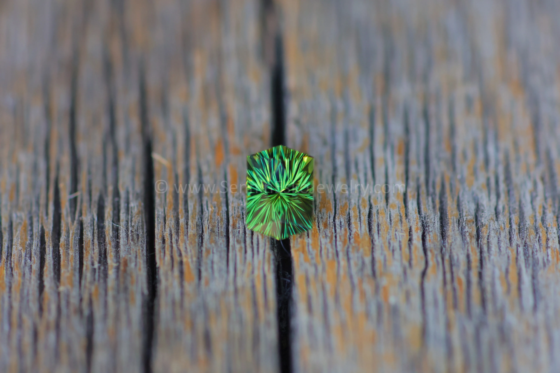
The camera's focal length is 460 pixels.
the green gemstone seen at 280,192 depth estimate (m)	0.049
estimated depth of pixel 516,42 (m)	0.057
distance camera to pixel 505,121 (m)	0.054
